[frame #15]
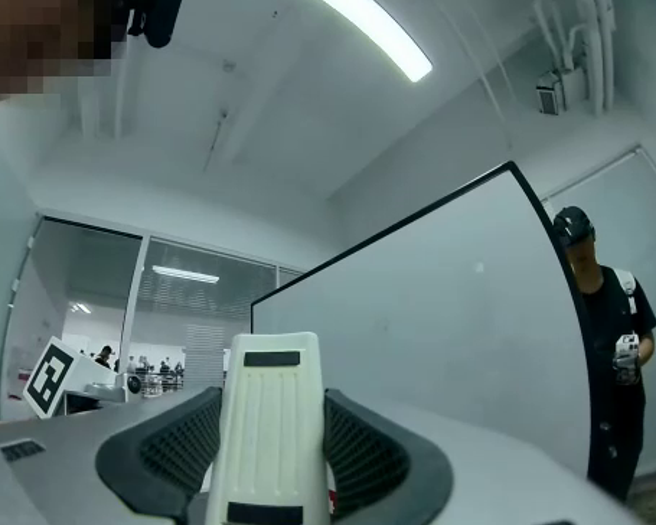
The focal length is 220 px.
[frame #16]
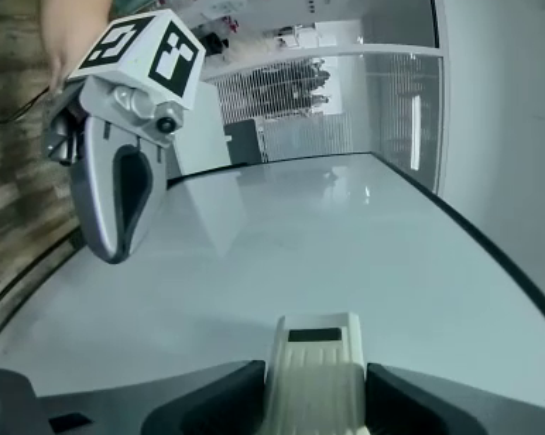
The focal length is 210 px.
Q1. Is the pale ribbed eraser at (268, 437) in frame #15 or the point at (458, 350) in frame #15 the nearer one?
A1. The pale ribbed eraser at (268, 437) in frame #15 is closest.

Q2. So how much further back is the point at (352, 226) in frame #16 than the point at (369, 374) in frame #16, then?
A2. Looks like 8.6 inches.

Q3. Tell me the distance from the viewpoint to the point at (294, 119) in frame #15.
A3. The depth is 85.4 inches.

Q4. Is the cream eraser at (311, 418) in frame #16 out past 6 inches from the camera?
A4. No

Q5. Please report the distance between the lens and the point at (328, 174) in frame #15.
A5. About 117.3 inches.

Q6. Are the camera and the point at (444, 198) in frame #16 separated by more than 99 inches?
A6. No

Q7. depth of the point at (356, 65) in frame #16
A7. 51.9 inches.

